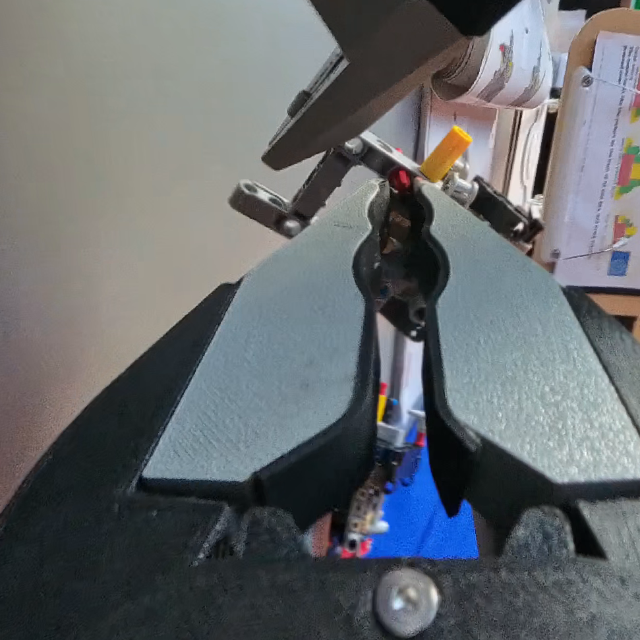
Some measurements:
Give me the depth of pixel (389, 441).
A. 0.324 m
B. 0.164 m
A.
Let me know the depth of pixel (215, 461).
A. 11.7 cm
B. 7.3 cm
B.
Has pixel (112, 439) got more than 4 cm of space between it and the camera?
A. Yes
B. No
A.
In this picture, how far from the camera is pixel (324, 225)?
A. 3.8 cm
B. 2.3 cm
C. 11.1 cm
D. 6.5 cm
C.
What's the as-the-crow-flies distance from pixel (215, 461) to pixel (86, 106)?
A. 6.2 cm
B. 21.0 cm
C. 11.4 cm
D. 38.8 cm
C.
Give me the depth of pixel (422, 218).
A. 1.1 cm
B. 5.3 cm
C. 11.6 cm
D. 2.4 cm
C.
